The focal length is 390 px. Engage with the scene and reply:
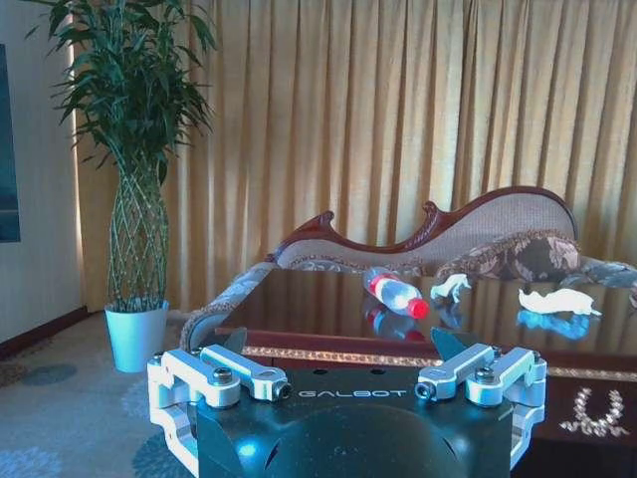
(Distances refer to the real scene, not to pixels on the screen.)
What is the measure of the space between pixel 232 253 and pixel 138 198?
2.865 ft

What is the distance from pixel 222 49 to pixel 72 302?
6.757 ft

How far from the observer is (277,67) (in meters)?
2.622

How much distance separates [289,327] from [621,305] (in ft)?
2.314

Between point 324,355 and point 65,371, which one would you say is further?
point 65,371

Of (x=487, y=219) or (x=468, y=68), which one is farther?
(x=468, y=68)

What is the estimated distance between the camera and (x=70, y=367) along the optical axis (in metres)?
2.131

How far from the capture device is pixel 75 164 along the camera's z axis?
2.735 meters

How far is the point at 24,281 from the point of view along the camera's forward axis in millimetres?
2357

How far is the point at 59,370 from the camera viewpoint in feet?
6.897

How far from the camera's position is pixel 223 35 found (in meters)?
2.609

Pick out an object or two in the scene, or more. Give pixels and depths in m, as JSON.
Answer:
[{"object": "bottle", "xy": [397, 293], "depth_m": 0.707}]

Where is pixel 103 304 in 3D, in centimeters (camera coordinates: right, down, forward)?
(-160.6, 44.9, 287.6)

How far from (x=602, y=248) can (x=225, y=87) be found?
2806 millimetres

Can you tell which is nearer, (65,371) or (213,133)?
(65,371)

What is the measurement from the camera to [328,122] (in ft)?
8.714

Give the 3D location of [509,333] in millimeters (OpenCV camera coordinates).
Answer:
(314, 149, 648)

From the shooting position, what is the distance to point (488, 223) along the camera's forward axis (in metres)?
2.098
